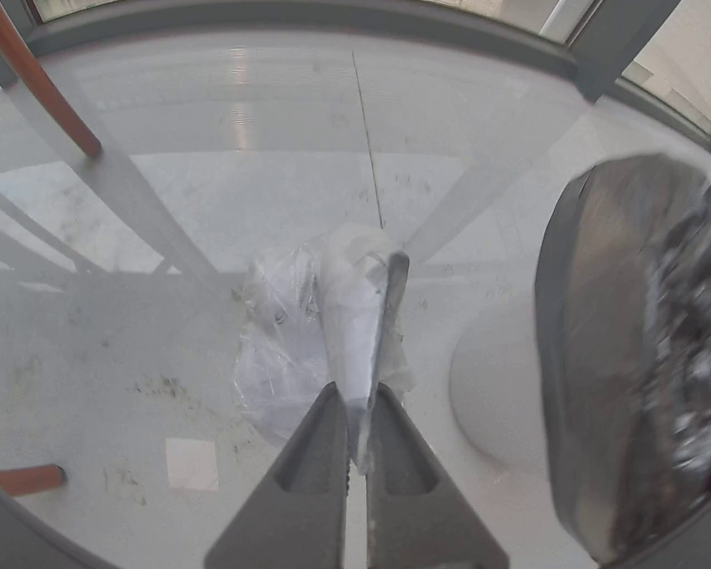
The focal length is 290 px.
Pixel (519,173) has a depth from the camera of 41.6 cm.
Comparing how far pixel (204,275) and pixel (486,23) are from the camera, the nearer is pixel (204,275).
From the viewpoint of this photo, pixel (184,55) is 36.1 cm away.
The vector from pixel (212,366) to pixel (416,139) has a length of 40.0 cm.
